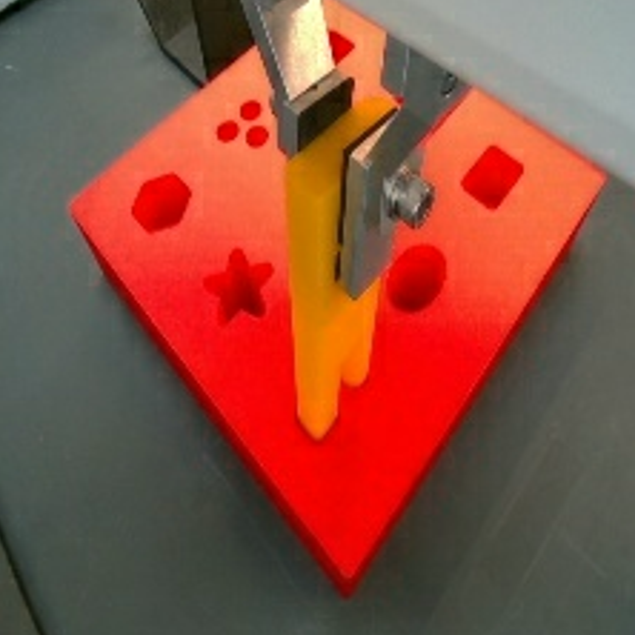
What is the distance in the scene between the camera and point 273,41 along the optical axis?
0.11m

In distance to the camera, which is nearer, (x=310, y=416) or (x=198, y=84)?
(x=310, y=416)

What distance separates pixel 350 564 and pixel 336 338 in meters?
0.07

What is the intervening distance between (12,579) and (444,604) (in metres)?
0.22

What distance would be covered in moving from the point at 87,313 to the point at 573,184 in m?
0.31

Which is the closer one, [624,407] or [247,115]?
[624,407]

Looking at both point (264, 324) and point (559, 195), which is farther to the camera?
point (559, 195)

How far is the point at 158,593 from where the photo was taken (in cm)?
22.3

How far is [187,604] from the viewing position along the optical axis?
0.22m

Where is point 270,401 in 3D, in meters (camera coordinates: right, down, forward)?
(-0.022, 0.030, 0.211)

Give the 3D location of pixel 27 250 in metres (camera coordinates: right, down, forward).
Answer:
(-0.209, -0.036, 0.317)

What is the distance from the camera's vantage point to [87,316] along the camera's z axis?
0.961ft

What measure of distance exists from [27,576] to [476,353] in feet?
0.81

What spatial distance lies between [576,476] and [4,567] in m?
0.30

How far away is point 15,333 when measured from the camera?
0.947ft

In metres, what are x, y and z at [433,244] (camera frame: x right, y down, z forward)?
(0.063, -0.030, 0.246)

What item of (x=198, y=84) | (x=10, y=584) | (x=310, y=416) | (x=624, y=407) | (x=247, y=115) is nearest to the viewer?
(x=310, y=416)

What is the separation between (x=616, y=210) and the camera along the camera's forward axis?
31.7 cm

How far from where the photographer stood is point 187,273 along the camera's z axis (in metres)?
0.24

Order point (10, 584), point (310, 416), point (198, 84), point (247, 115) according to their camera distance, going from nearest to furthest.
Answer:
point (310, 416)
point (10, 584)
point (247, 115)
point (198, 84)

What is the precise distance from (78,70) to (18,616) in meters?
0.34

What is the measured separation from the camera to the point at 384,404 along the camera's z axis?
0.21m

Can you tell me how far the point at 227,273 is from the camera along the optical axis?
9.71 inches
